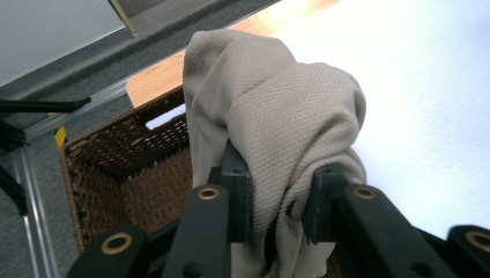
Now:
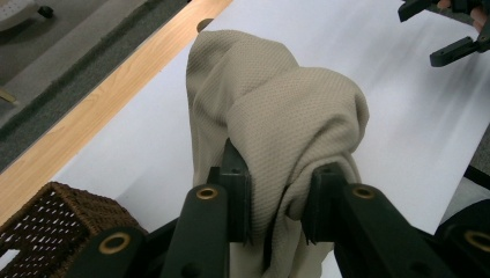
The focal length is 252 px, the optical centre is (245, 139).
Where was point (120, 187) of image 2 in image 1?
hidden
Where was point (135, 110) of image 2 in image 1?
[288, 39]
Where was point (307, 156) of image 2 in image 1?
moved
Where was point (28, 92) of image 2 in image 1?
[146, 28]
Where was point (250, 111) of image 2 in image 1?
moved
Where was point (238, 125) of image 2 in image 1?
moved
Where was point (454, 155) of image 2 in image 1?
out of view
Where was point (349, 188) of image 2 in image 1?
on the gripper
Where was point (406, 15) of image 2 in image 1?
out of view
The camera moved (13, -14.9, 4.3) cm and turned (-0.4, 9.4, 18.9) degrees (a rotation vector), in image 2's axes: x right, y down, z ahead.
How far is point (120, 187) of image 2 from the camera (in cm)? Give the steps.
Match in image 1: hidden, so can't triangulate
Depth ≈ 38.9 cm
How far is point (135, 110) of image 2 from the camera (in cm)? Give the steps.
Match in image 1: (288, 39)
Lens distortion: small
Without the rotation = (288, 39) rotated by (0.4, -9.4, -18.9) degrees = (212, 36)
Parallax in x = 212 - 135 = 77 px
Pixels from centre = 212 - 245 = -33 px
Depth = (focal length · move right - pixels from centre · move ahead) / parallax = (252 · 13 - (-33) · 4.3) / 77 = (3276 - (-141.9)) / 77 = 3417.9 / 77 = 44.4 cm
